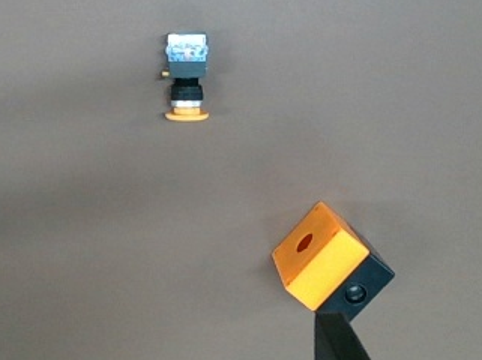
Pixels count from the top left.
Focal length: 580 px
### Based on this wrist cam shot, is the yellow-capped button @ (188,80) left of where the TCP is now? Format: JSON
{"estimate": false}

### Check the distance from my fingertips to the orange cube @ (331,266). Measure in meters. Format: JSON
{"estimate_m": 0.358}

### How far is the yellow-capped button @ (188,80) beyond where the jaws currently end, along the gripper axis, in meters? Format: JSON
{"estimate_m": 0.353}

